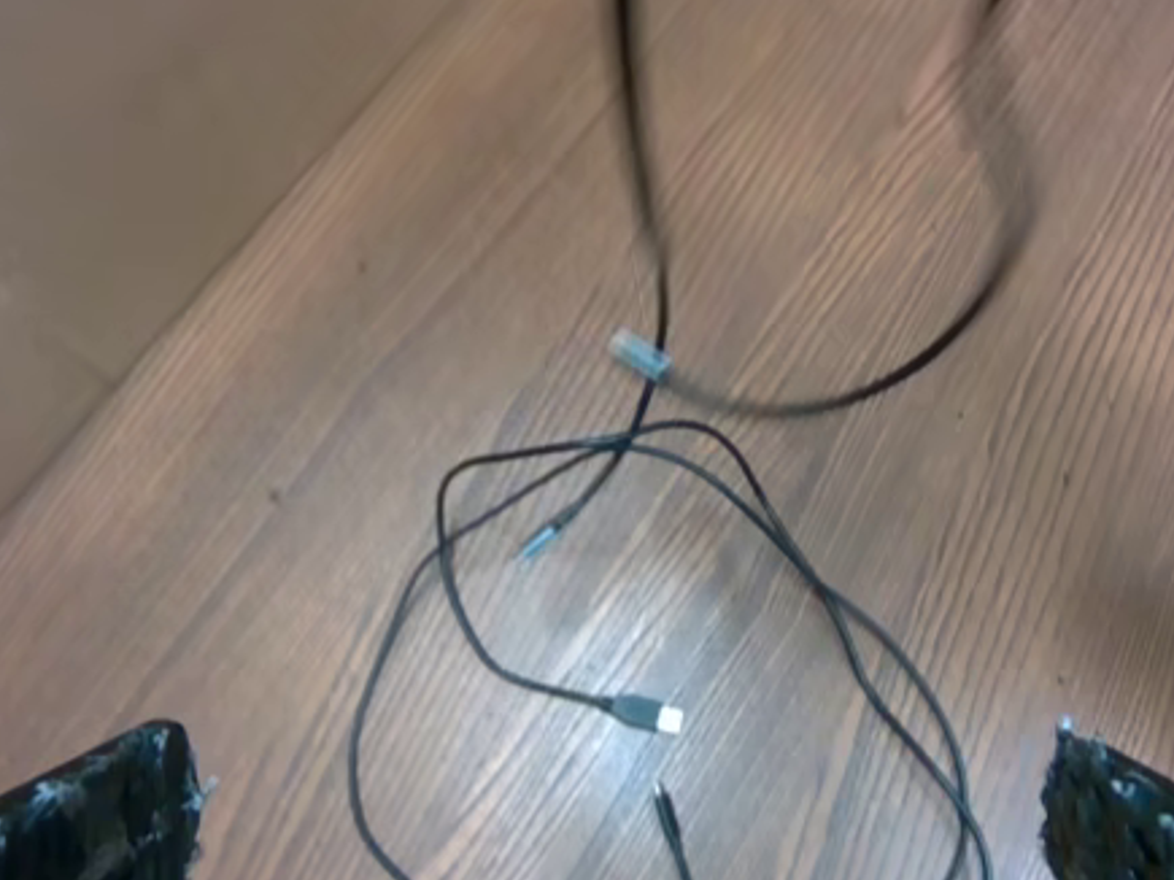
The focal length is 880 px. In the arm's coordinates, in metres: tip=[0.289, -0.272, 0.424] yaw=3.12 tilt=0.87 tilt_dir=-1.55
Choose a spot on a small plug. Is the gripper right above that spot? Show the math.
Small plug: at (640, 711)
Going straight down, the gripper lands at: (669, 835)
Gap right in the picture ≈ -0.016 m
Gap up in the picture ≈ 0.068 m
Picture right, in the arm's axes = (cos(yaw), sin(yaw)) = (cos(3.12), sin(3.12)) = (-1.000, 0.022)
Picture up, in the arm's axes = (-sin(yaw), cos(yaw)) = (-0.022, -1.000)
Move = gap right × picture right + gap up × picture up = -0.016 × (-1.000, 0.022) + 0.068 × (-0.022, -1.000) = (0.015, -0.068) m
Goal = tip + move = (0.289, -0.272) + (0.015, -0.068) = (0.304, -0.340) m
Distance to move = √(0.015² + (-0.068)²) = 0.070 m
Lined up (within 0.02 m)? 0.070 ≥ 0.02, so no
